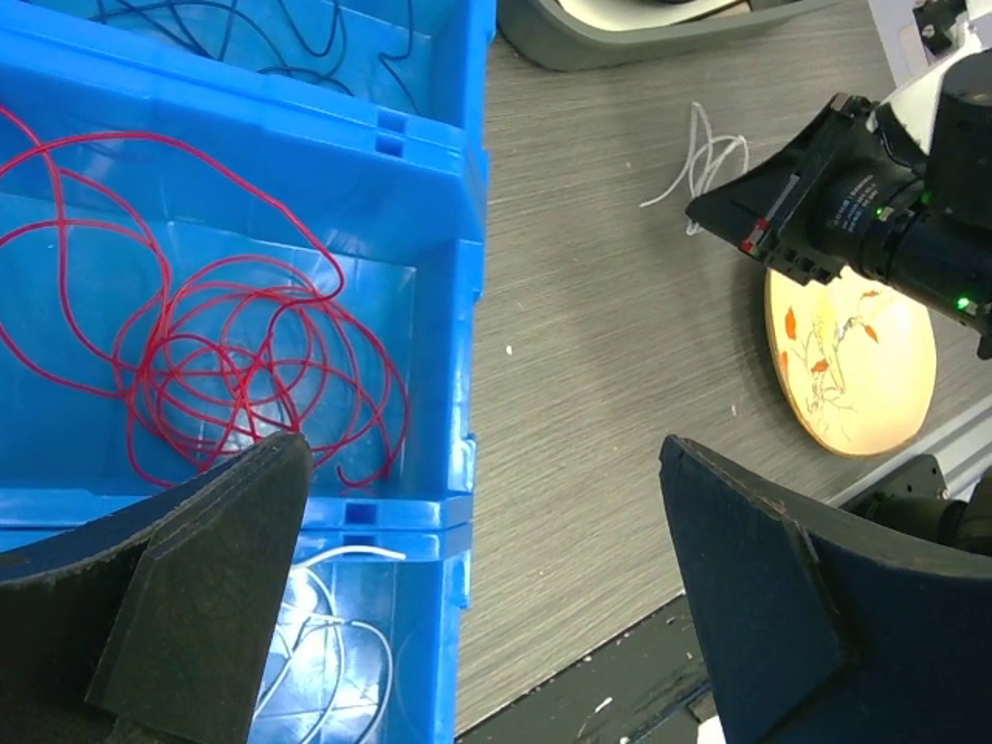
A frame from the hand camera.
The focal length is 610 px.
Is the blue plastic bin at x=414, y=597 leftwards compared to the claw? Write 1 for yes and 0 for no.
1

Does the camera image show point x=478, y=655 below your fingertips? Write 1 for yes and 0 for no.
1.

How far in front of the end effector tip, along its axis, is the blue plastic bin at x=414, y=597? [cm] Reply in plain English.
Looking down the gripper's axis, the fingertips are behind the blue plastic bin at x=414, y=597 by 2.6 cm.

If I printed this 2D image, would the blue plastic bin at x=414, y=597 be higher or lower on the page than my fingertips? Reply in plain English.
The blue plastic bin at x=414, y=597 is lower in the 2D image.

